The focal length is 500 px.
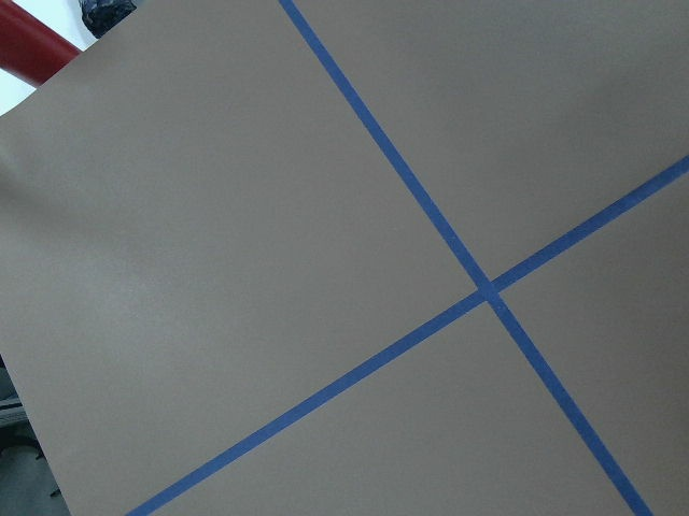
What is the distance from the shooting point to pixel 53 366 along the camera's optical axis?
1.475ft

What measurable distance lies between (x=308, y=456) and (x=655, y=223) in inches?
12.18

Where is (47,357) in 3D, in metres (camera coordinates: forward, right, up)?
(0.452, -0.269, -0.087)

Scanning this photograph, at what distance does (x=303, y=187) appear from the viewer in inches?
16.47

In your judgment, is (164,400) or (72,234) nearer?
(164,400)

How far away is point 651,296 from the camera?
0.35 m

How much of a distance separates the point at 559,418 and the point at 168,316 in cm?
32.0

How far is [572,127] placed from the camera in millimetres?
377

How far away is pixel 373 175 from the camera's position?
0.41 meters

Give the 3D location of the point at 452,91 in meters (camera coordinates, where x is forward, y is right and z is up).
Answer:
(0.400, 0.086, 0.135)

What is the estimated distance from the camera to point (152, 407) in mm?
424

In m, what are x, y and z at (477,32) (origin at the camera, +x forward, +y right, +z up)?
(0.402, 0.106, 0.184)

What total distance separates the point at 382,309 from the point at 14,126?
40.8cm

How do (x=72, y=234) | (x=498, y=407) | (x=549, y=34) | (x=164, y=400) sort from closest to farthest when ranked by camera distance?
1. (x=498, y=407)
2. (x=549, y=34)
3. (x=164, y=400)
4. (x=72, y=234)

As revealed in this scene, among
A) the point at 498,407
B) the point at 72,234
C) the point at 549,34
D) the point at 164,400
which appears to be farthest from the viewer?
the point at 72,234

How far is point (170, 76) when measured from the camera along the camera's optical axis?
0.46 m

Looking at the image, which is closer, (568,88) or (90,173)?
(568,88)

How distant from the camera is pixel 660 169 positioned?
360 mm

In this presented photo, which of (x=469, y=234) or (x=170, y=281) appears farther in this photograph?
(x=170, y=281)

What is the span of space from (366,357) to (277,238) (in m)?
0.12

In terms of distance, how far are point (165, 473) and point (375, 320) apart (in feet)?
0.71

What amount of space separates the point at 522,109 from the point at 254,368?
0.29 m

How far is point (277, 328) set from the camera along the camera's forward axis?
408 mm
